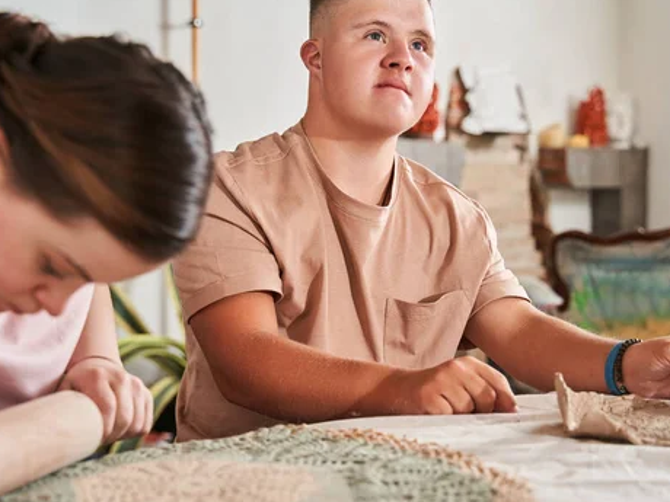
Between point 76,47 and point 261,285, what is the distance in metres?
0.56

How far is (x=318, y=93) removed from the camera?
4.98ft

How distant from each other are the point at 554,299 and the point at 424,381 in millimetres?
2083

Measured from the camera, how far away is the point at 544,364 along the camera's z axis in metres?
1.41

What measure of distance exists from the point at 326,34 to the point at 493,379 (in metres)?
0.66

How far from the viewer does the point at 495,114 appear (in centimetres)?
483

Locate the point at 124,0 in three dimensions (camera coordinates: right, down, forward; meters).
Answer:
(-0.77, -0.91, 3.50)

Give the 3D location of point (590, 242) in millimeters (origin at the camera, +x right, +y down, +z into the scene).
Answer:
(764, -26, 2862)

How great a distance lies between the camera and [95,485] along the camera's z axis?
76cm

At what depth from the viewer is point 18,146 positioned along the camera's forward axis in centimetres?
78

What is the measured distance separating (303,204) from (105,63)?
0.66m

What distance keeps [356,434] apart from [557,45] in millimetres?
4607

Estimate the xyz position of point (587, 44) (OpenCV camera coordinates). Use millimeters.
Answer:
(1406, -1151, 5327)

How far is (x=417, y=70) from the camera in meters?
1.46

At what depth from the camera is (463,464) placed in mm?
836

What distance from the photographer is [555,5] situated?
517 centimetres

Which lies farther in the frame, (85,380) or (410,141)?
(410,141)

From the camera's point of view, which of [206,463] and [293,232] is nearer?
[206,463]

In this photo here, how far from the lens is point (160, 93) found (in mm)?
776

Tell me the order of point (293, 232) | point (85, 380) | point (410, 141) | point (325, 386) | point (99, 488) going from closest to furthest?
point (99, 488), point (85, 380), point (325, 386), point (293, 232), point (410, 141)

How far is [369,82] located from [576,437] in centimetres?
68

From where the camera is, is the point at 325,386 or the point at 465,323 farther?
the point at 465,323

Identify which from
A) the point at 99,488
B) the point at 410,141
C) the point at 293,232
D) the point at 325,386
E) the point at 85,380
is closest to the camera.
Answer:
the point at 99,488
